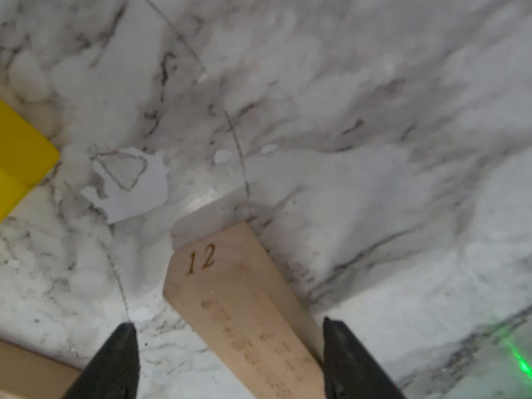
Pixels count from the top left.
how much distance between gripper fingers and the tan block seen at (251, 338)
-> 1.1 centimetres
